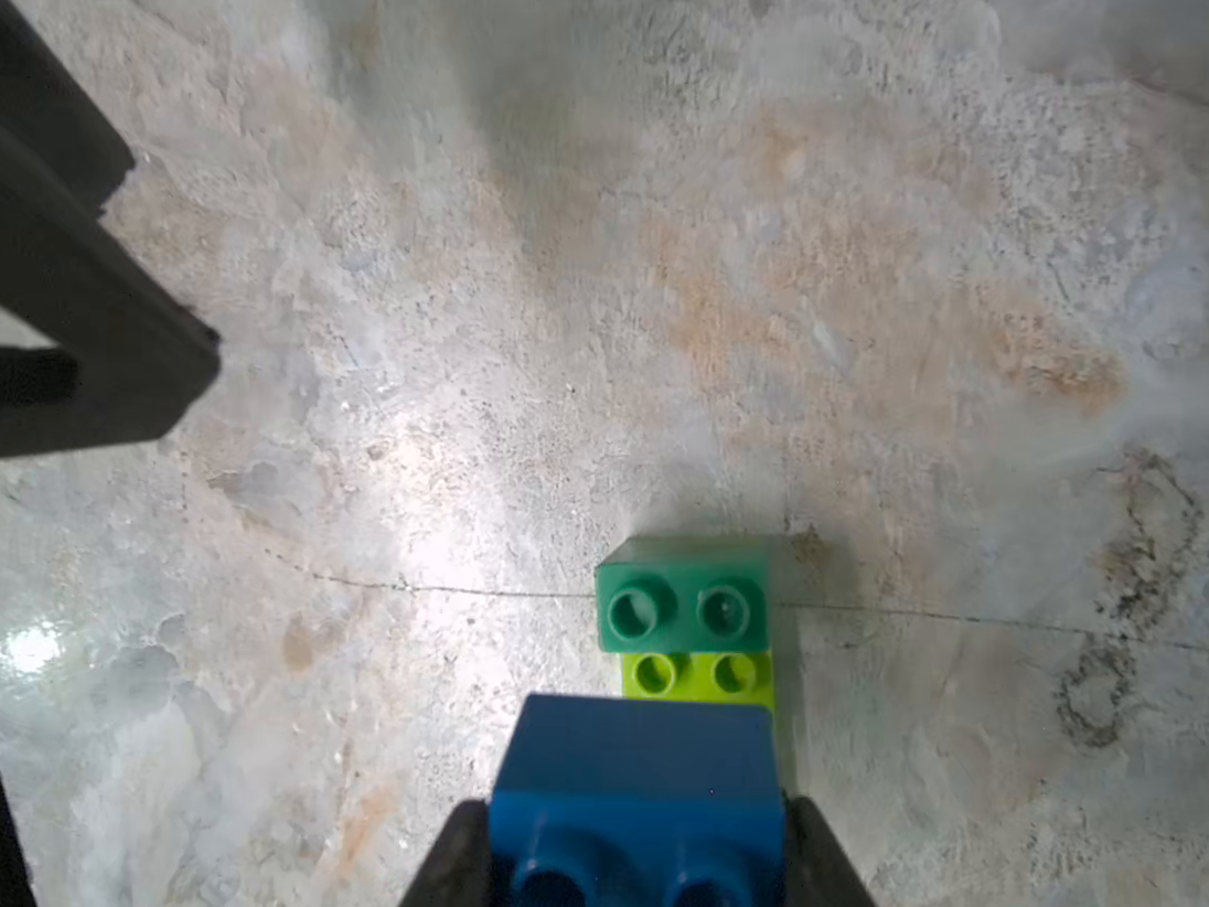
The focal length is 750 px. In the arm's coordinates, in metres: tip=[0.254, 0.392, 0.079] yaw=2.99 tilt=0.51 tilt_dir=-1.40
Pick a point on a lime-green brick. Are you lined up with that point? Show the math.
Lime-green brick: pixel (701, 676)
Spot straight below the gripper: (622, 841)
Offset right in the picture ~ 0.007 m
Offset up in the picture ~ 0.003 m
Picture right, in the arm's axes = (cos(yaw), sin(yaw)) = (cos(2.99), sin(2.99)) = (-0.989, 0.151)
Picture up, in the arm's axes = (-sin(yaw), cos(yaw)) = (-0.151, -0.989)
Move = offset right * picture right + offset up * picture up = 0.007 * (-0.989, 0.151) + 0.003 * (-0.151, -0.989) = (-0.007, -0.002) m
New position = tip + move = (0.254, 0.392) + (-0.007, -0.002) = (0.247, 0.390) m
Length of the move = sqrt((-0.007)**2 + (-0.002)**2) = 0.007 m
Lined up (within 0.02 m)? 0.007 < 0.02, so yes
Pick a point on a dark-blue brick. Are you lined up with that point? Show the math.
Dark-blue brick: pixel (632, 862)
Spot straight below the gripper: (622, 841)
Offset right in the picture ~ 0.004 m
Offset up in the picture ~ 0.004 m
Picture right, in the arm's axes = (cos(yaw), sin(yaw)) = (cos(2.99), sin(2.99)) = (-0.989, 0.151)
Picture up, in the arm's axes = (-sin(yaw), cos(yaw)) = (-0.151, -0.989)
Move = offset right * picture right + offset up * picture up = 0.004 * (-0.989, 0.151) + 0.004 * (-0.151, -0.989) = (-0.005, -0.003) m
New position = tip + move = (0.254, 0.392) + (-0.005, -0.003) = (0.249, 0.389) m
Length of the move = sqrt((-0.005)**2 + (-0.003)**2) = 0.006 m
Lined up (within 0.02 m)? 0.006 < 0.02, so yes
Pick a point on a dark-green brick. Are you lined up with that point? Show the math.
Dark-green brick: pixel (682, 604)
Spot straight below the gripper: (622, 841)
Offset right in the picture ~ 0.003 m
Offset up in the picture ~ 0.018 m
Picture right, in the arm's axes = (cos(yaw), sin(yaw)) = (cos(2.99), sin(2.99)) = (-0.989, 0.151)
Picture up, in the arm's axes = (-sin(yaw), cos(yaw)) = (-0.151, -0.989)
Move = offset right * picture right + offset up * picture up = 0.003 * (-0.989, 0.151) + 0.018 * (-0.151, -0.989) = (-0.006, -0.017) m
New position = tip + move = (0.254, 0.392) + (-0.006, -0.017) = (0.248, 0.375) m
Length of the move = sqrt((-0.006)**2 + (-0.017)**2) = 0.018 m
Lined up (within 0.02 m)? 0.018 < 0.02, so yes
